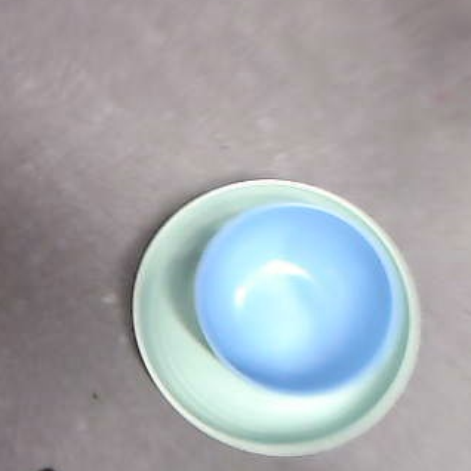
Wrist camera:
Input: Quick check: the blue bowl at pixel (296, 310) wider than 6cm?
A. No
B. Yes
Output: B
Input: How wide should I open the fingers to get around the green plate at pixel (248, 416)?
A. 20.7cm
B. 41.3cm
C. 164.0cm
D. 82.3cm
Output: A
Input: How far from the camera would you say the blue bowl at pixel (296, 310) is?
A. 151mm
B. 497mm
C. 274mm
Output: B
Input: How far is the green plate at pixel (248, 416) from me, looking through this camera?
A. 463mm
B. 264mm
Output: A
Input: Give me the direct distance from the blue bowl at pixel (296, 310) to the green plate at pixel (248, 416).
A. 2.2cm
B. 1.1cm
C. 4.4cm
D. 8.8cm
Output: D
